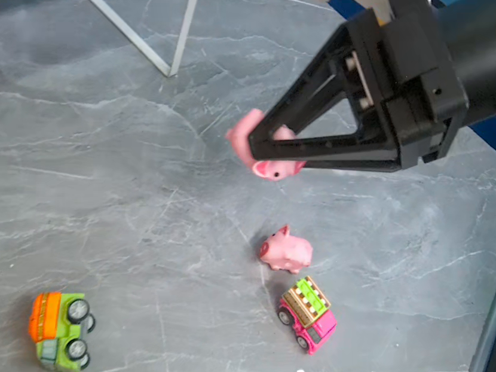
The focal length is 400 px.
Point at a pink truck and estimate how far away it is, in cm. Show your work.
Pixel: (303, 304)
Edge pixels: (292, 328), (327, 299)
Span in pixels = √((327 − 292)² + (328 − 299)²) = 45 px
Actual span ≈ 3.7 cm
Distance from the camera = focal length × actual span / span in pixels = 400 × 3.7 / 45 = 32.9 cm
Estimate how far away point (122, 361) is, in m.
0.277
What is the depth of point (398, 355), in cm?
35.5
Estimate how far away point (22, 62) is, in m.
0.375
